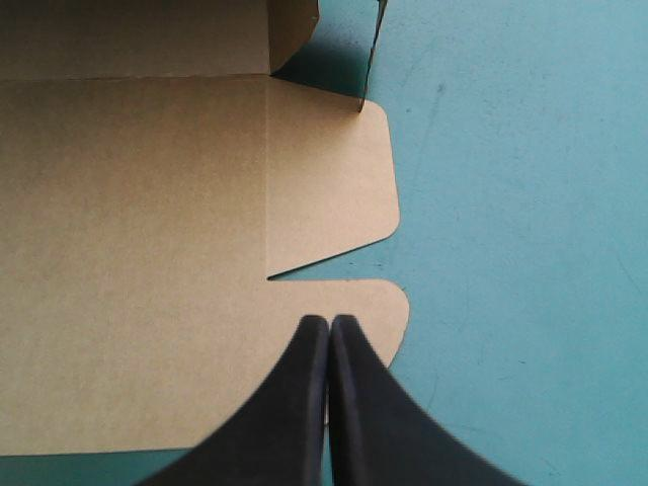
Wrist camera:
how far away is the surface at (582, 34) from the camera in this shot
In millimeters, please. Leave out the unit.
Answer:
454
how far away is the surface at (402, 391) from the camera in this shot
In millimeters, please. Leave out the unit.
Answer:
84
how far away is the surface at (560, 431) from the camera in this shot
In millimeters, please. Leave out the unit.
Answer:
306
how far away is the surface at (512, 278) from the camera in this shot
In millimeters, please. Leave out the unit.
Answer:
349
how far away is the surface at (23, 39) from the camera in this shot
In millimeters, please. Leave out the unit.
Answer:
426
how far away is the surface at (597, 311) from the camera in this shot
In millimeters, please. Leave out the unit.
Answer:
339
